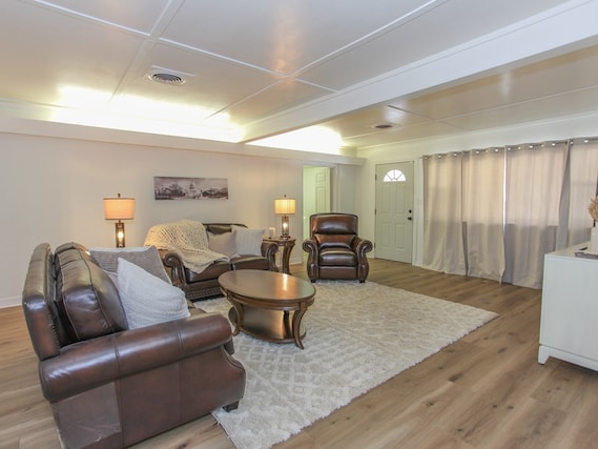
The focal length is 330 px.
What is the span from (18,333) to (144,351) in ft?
8.09

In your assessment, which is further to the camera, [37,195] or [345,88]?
[37,195]

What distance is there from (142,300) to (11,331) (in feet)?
8.07

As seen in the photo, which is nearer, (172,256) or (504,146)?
(172,256)

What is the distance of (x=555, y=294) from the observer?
2557 millimetres

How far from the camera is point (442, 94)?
3527 mm

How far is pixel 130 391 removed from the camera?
62.8 inches

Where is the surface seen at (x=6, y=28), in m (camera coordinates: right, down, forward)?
(-1.95, -1.31, 2.17)

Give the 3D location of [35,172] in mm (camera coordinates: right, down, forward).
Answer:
(-3157, -617, 3893)

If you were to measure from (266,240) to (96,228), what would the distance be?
2304mm

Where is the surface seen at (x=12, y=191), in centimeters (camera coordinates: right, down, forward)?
(-333, -38, 378)

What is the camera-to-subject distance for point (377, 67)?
2796 millimetres

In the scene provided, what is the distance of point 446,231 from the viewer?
5803mm

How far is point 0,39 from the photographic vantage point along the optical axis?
2302 millimetres

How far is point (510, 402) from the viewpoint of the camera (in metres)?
2.13

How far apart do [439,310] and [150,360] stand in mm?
3184

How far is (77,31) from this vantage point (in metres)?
2.20

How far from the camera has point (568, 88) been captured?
134 inches

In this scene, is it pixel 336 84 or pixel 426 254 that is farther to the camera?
pixel 426 254

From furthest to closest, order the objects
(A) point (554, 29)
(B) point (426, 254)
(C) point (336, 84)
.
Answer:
1. (B) point (426, 254)
2. (C) point (336, 84)
3. (A) point (554, 29)

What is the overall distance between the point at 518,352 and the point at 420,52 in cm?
259

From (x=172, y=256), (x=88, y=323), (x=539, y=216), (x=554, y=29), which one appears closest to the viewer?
(x=88, y=323)

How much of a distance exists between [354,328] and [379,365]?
68 cm
